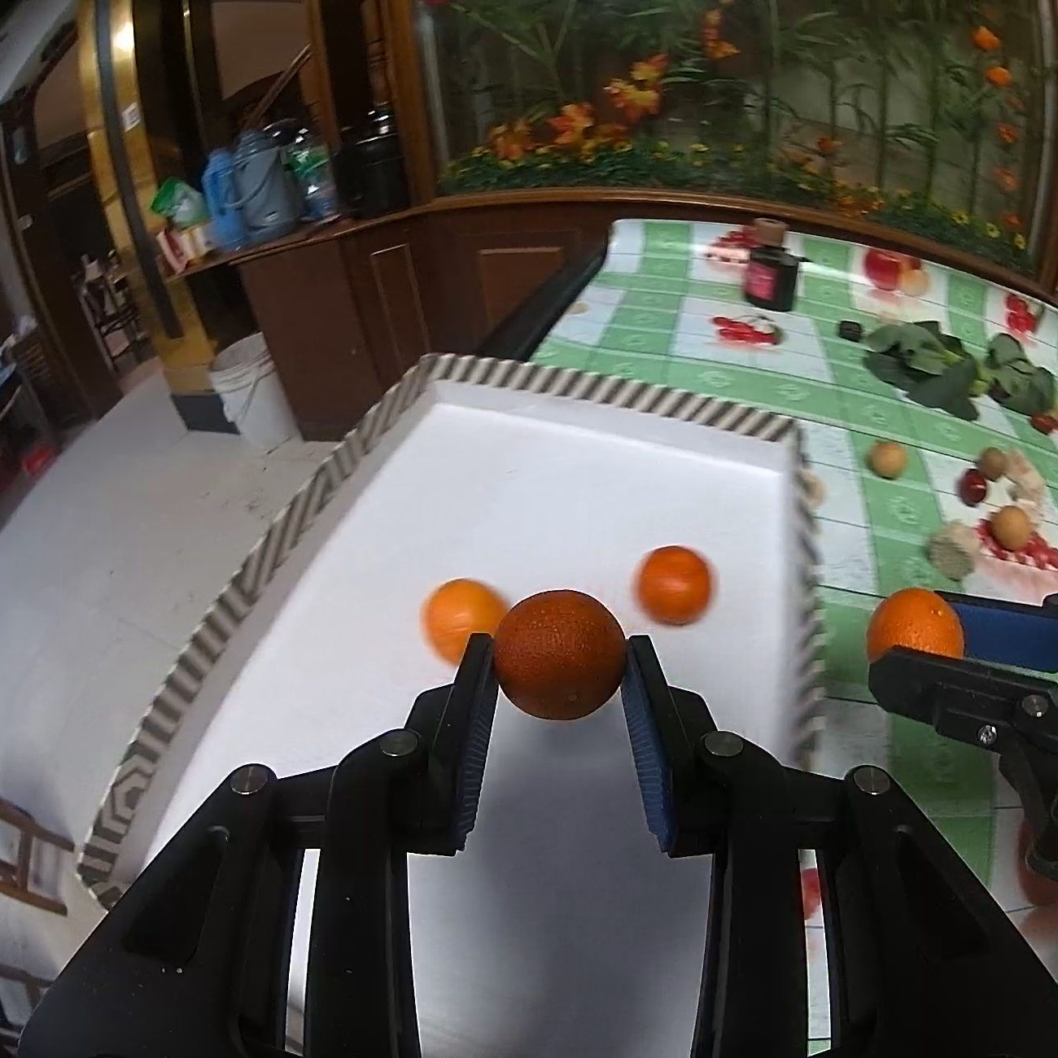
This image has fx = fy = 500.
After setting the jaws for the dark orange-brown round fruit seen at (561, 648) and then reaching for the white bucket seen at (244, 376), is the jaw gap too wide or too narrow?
too narrow
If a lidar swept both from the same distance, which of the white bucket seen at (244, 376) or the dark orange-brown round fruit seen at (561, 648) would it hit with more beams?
the white bucket
